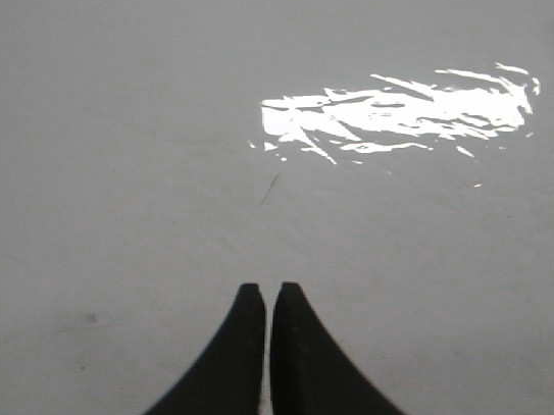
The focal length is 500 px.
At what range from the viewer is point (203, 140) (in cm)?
22.4

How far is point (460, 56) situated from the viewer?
0.809ft

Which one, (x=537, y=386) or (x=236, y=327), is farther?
(x=537, y=386)

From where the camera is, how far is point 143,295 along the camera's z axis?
20.1 cm

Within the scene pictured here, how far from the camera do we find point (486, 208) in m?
0.22

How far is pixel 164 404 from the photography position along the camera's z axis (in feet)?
0.23

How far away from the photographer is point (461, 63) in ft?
0.81

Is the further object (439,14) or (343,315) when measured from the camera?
(439,14)

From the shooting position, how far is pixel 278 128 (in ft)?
0.75

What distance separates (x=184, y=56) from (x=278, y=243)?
0.10 meters

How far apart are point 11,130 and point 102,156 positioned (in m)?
0.04

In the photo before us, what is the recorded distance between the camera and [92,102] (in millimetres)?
227

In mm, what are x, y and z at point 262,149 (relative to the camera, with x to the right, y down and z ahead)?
(-6, -26, 224)

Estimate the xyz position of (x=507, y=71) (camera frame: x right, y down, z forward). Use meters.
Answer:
(0.112, -0.066, 0.245)

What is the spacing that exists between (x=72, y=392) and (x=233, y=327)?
0.13 m

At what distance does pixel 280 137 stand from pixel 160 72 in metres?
0.07

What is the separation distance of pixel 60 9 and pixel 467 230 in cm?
21.8

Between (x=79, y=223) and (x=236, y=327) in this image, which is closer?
(x=236, y=327)

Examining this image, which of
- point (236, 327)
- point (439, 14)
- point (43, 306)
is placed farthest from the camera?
point (439, 14)

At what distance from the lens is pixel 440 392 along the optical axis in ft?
0.65

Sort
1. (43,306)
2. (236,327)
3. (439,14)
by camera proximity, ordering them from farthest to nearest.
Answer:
(439,14) → (43,306) → (236,327)

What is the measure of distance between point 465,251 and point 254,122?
107mm

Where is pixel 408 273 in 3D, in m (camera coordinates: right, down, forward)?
(0.054, 0.027, 0.211)
